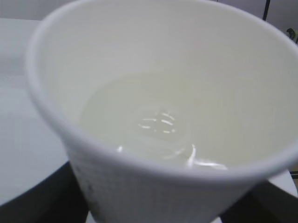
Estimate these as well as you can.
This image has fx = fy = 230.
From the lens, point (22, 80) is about 35 cm away.
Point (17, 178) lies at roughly 22 cm from the camera.
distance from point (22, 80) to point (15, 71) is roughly 3 cm
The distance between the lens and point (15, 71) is 37 cm.
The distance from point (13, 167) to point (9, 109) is 10 cm.
